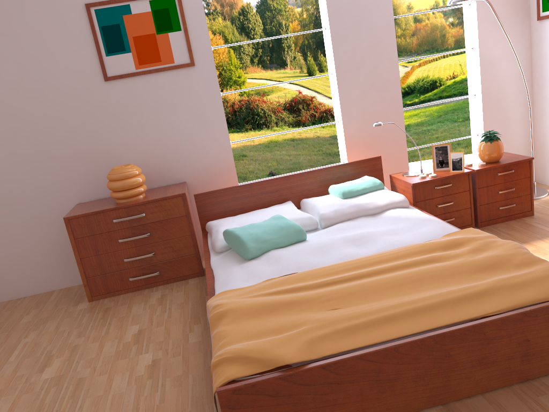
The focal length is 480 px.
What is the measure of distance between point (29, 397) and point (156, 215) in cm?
133

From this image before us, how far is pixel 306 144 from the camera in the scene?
19.2ft

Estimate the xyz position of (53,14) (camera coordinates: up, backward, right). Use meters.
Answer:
(1.30, -3.21, -1.49)

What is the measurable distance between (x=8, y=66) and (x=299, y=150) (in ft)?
11.1

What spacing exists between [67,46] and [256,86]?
2.64 metres

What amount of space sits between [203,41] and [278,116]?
93.6 inches

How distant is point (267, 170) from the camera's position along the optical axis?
230 inches

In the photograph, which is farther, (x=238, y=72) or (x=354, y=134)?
(x=238, y=72)

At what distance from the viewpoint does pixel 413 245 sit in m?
2.36

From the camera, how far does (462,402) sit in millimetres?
1757

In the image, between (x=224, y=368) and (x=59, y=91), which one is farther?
(x=59, y=91)

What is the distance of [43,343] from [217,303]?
138 centimetres

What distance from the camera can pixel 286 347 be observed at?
5.61 ft

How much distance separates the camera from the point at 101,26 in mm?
3279

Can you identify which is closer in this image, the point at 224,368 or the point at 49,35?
the point at 224,368

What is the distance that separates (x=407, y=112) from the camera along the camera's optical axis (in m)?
5.76

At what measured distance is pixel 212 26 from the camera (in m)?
5.35

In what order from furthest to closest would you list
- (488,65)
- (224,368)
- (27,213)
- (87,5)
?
1. (488,65)
2. (27,213)
3. (87,5)
4. (224,368)

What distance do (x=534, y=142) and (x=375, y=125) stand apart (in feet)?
5.63

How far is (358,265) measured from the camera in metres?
2.26

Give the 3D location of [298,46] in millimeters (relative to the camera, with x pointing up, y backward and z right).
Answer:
(1866, -5563, 285)

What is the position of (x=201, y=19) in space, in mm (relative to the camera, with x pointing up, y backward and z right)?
(1330, -3384, -517)

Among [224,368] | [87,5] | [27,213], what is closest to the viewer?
[224,368]
